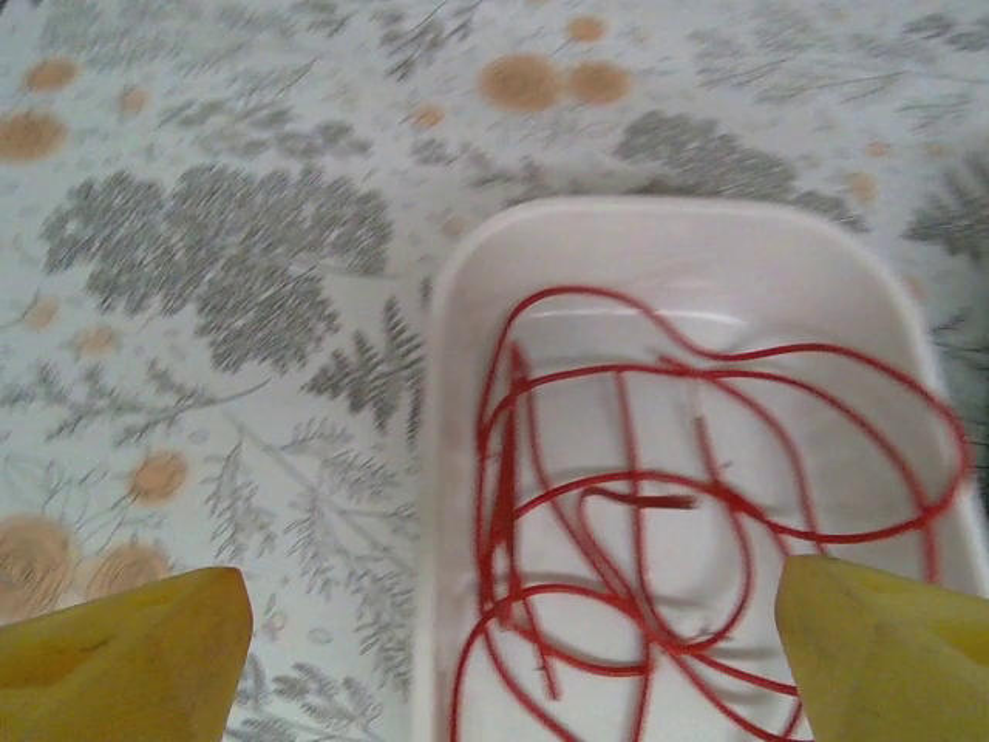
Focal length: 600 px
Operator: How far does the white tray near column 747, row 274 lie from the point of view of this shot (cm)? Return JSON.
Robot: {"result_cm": 23.2}
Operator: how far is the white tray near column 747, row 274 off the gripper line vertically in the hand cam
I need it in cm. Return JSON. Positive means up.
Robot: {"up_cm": 0.4}
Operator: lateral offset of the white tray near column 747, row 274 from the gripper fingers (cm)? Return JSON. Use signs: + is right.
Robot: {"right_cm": 9.3}
